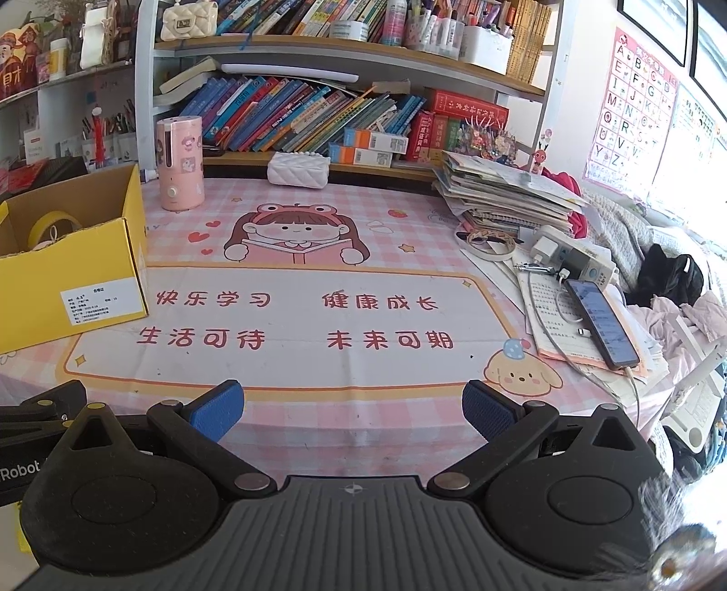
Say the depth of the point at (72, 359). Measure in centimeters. 25.7 cm or so.
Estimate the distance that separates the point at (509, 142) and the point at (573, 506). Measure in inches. 35.8 in or so.
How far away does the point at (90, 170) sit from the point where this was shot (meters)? Looks like 0.676 m.
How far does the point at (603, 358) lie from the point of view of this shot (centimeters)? Depth: 35.3 cm.
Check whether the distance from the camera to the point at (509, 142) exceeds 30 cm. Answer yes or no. Yes
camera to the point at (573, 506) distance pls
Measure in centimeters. It's 4.2 cm away.
